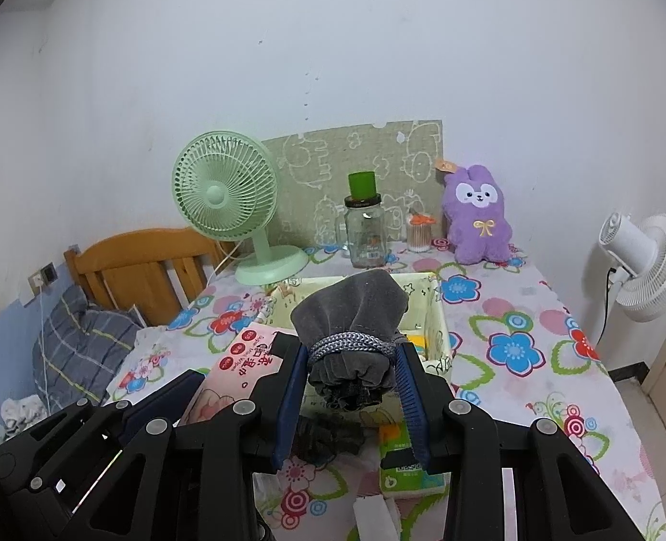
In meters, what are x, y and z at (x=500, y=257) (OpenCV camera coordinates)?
(0.326, -0.026, 0.513)

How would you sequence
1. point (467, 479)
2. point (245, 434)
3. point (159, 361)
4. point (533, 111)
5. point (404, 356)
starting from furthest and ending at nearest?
point (533, 111) → point (159, 361) → point (404, 356) → point (245, 434) → point (467, 479)

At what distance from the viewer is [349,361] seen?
0.106 meters

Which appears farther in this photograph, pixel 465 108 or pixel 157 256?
pixel 157 256

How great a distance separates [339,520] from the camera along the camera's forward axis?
0.183 metres

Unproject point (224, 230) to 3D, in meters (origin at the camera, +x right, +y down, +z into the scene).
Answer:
(-0.203, -0.075, 0.525)

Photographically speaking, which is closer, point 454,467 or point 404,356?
point 454,467

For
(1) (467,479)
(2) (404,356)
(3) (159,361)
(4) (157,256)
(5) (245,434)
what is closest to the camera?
(1) (467,479)

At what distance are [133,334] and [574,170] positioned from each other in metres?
1.399

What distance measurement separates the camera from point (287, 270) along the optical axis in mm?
621

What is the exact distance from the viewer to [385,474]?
20.0cm

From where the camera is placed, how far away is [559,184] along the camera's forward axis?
548mm

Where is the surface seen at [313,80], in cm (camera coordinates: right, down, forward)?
(-4.9, -42.5, 56.5)

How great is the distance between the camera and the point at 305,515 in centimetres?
19.1

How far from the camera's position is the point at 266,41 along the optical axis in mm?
527

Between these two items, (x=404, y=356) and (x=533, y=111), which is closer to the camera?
(x=404, y=356)

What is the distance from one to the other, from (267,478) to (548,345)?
371mm

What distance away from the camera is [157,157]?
0.704 m

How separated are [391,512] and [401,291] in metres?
0.193

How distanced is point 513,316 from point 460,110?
1.484ft

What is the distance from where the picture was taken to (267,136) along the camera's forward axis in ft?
2.109

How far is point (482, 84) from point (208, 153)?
581mm

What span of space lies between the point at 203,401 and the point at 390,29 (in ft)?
2.327
